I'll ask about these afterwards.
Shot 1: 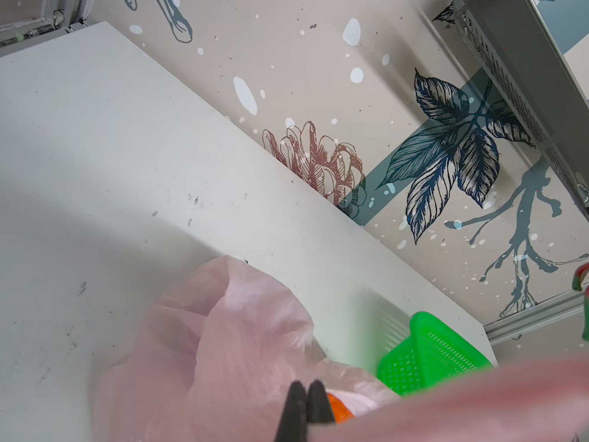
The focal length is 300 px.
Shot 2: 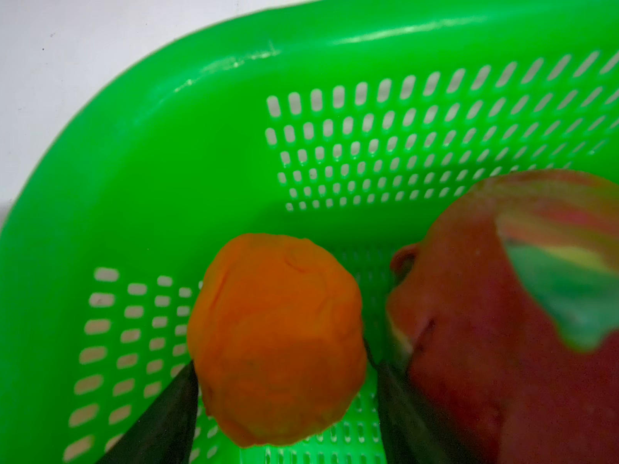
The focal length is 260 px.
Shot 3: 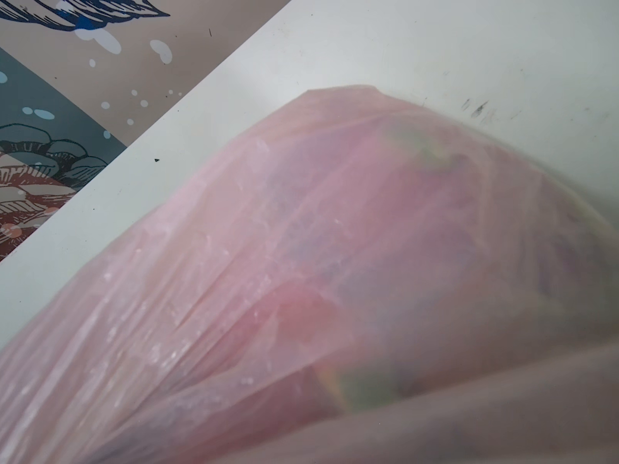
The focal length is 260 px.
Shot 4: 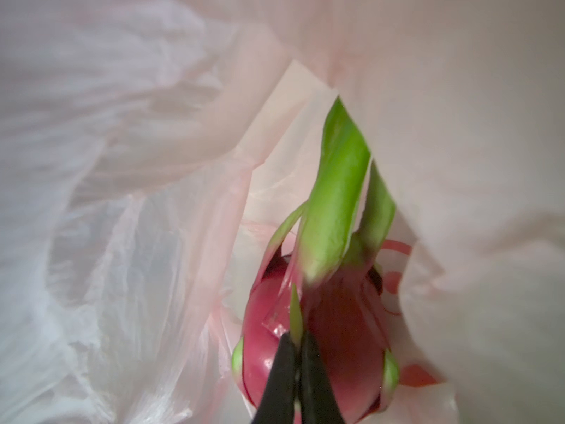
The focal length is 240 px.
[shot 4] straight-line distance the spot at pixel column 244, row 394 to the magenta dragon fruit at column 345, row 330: 2.1 inches.
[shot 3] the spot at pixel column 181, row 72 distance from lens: 12.7 inches.
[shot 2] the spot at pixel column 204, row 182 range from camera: 3.9 inches.
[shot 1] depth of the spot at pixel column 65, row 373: 8.7 inches.
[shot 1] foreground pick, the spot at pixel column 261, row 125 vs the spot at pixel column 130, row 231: The spot at pixel column 130, row 231.
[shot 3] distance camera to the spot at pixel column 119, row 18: 9.9 inches.
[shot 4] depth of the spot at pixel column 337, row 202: 3.6 inches.
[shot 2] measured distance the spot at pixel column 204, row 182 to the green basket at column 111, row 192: 1.2 inches.
